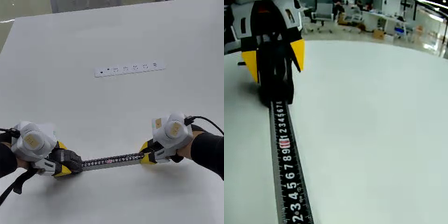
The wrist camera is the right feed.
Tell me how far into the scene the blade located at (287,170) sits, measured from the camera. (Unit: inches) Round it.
About 6 inches from the camera.
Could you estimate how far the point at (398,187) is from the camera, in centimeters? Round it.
It's about 15 centimeters away.
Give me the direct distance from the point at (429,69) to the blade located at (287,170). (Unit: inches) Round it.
Roughly 21 inches in a straight line.
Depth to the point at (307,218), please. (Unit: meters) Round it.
0.11 meters or so.
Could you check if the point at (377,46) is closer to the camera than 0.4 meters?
No.
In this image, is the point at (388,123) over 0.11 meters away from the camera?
Yes.
